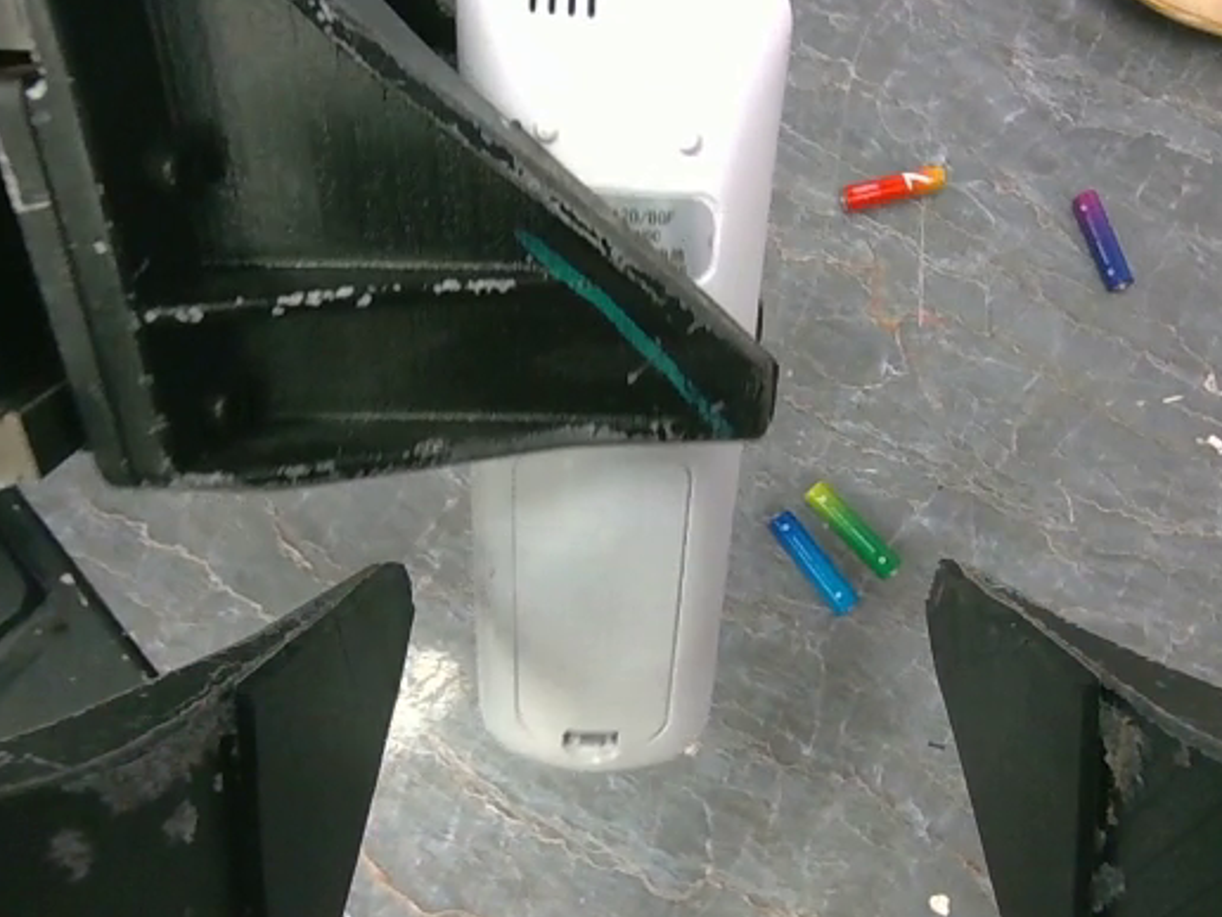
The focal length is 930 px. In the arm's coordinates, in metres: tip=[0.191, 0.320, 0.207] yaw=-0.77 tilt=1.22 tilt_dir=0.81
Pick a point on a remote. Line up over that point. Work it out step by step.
Remote: at (602, 612)
Spot straight below the gripper: (664, 587)
Offset right in the picture ≈ -0.011 m
Offset up in the picture ≈ -0.003 m
Picture right, in the arm's axes = (cos(yaw), sin(yaw)) = (cos(-0.77), sin(-0.77)) = (0.718, -0.696)
Picture up, in the arm's axes = (-sin(yaw), cos(yaw)) = (0.696, 0.718)
Move = offset right * picture right + offset up * picture up = -0.011 * (0.718, -0.696) + (-0.003) * (0.696, 0.718) = (-0.010, 0.006) m
New position = tip + move = (0.191, 0.320) + (-0.010, 0.006) = (0.181, 0.326) m
Length of the move = sqrt((-0.010)^2 + 0.006^2) = 0.012 m
Lined up before the move (within 0.02 m)? 0.012 < 0.02, so yes
